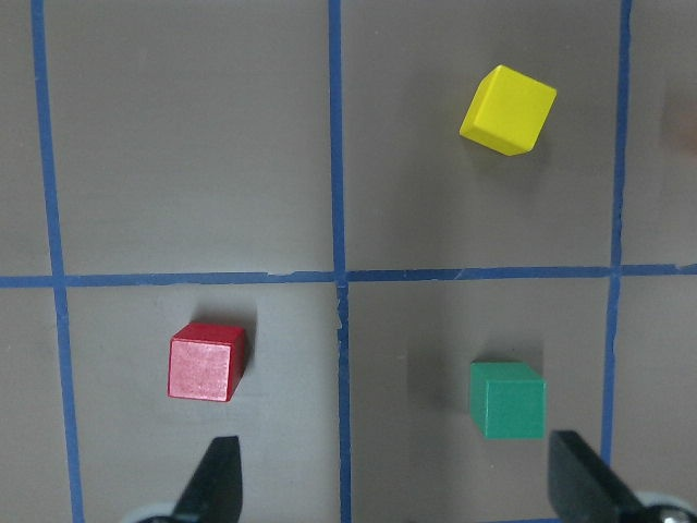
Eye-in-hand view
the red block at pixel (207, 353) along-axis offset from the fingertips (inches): 8.8
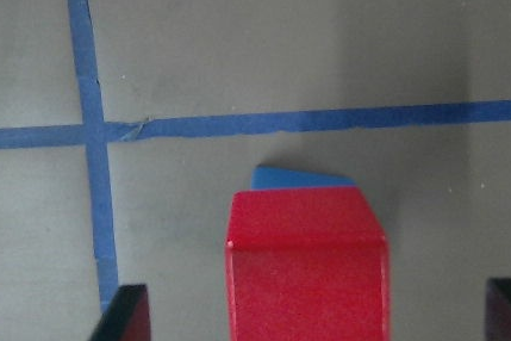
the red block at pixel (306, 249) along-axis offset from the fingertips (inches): 0.4
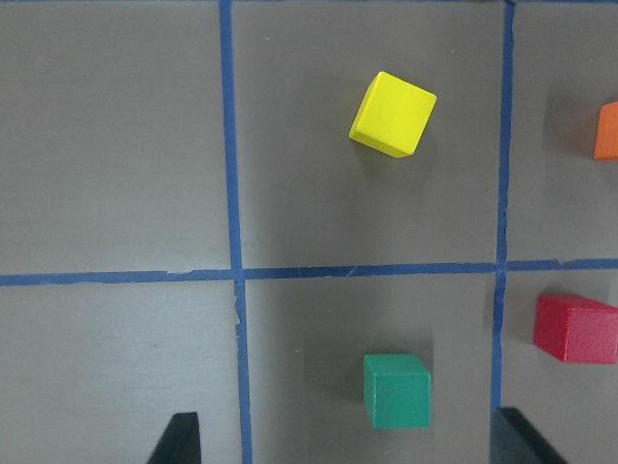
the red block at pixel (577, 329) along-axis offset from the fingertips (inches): 9.5
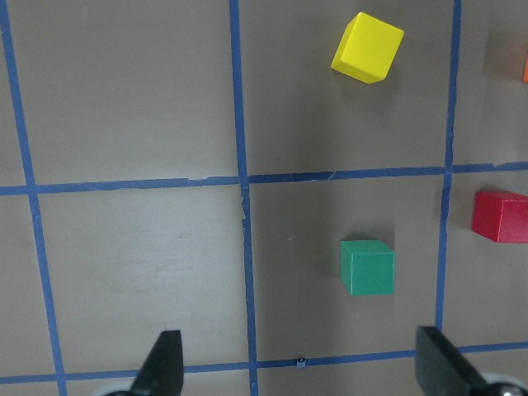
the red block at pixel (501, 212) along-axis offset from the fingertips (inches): 10.3
